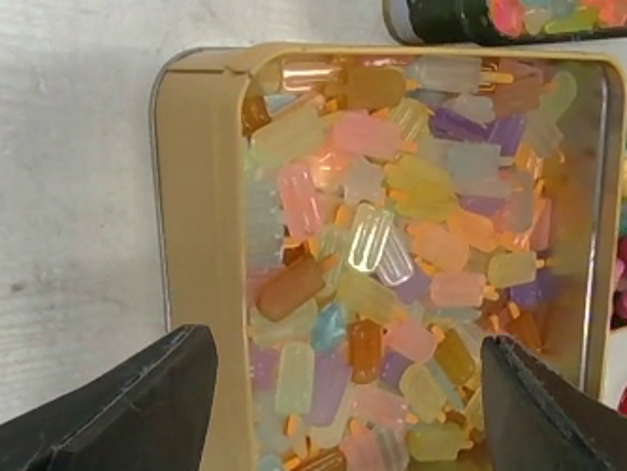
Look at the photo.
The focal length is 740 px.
Order the spot at column 435, row 349 and the spot at column 142, row 206 by distance to the camera: which is closest? Answer in a sentence. Answer: Of the spot at column 435, row 349 and the spot at column 142, row 206, the one in front from the camera's view is the spot at column 142, row 206.
depth from camera for the spot at column 503, row 159
Answer in a sentence. Answer: The depth at the spot at column 503, row 159 is 0.318 m.
Find the distance between the spot at column 565, row 302 and the camera. Answer in a sentence. Answer: The spot at column 565, row 302 is at a depth of 0.339 m.
Determine whether the spot at column 223, row 451 is positioned at a distance of less than 0.1 m from the camera. Reply YES or NO. Answer: NO.
